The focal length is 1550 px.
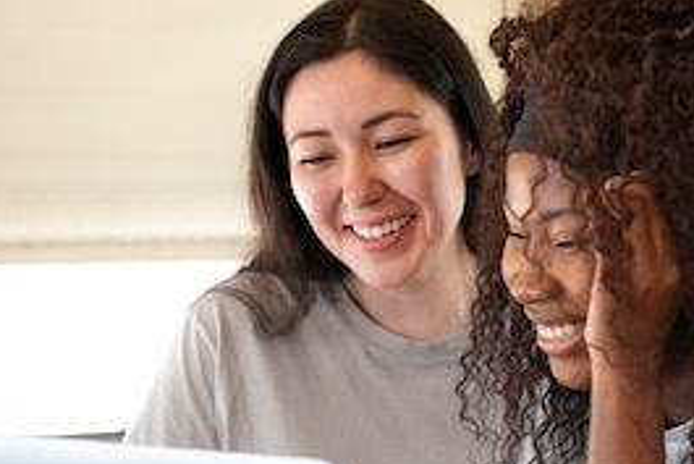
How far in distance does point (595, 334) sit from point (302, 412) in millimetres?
719

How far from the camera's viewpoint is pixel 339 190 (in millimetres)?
2046

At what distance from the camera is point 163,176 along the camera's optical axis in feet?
11.6

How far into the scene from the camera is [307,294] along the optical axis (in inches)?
86.3

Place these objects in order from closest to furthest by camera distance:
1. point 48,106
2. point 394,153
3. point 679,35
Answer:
point 679,35
point 394,153
point 48,106

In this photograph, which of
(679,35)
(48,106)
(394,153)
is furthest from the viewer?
(48,106)

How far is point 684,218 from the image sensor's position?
1451 mm

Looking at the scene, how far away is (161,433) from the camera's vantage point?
7.01 ft

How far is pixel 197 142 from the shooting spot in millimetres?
3540

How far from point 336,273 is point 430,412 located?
258 mm

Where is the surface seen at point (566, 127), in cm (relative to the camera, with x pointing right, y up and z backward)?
(21, 10, -150)

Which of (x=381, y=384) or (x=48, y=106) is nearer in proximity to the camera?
(x=381, y=384)

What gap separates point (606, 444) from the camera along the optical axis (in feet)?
4.79

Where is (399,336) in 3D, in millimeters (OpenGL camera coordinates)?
(73, -146, -2158)

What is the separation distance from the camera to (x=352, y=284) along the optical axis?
87.5 inches

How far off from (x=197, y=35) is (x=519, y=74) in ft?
6.45

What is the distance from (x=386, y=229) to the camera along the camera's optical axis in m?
2.03

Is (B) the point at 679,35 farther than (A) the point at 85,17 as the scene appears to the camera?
No

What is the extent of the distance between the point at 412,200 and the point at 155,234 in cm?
157

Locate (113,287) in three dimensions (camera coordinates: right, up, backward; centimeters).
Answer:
(-56, -13, -377)

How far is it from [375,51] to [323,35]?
0.08 metres

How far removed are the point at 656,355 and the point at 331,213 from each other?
2.27ft

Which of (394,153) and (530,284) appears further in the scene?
(394,153)
